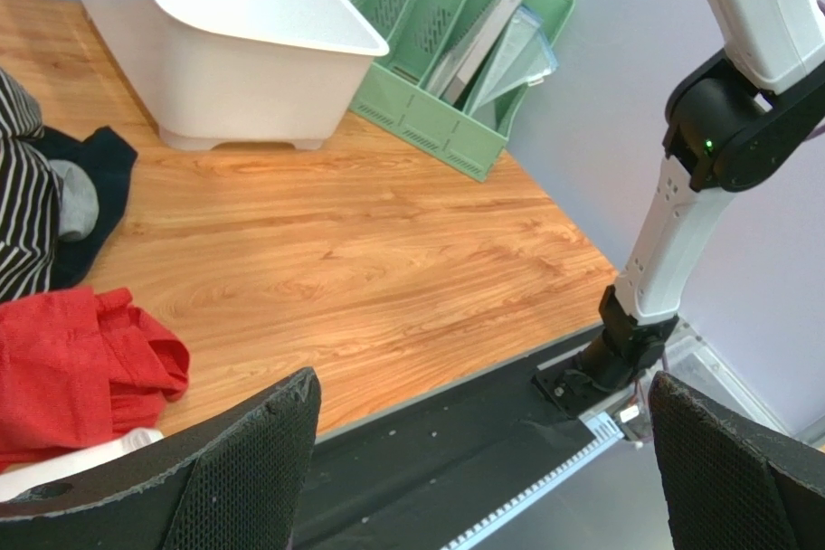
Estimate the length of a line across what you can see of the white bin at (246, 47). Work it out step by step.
True size ≈ 29.6 cm
Opposite edges: (117, 61), (371, 61)
Size in the image = 371 - 117 = 254 px
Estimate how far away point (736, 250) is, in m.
0.92
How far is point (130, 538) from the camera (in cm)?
6.9
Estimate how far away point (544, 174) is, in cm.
111.0
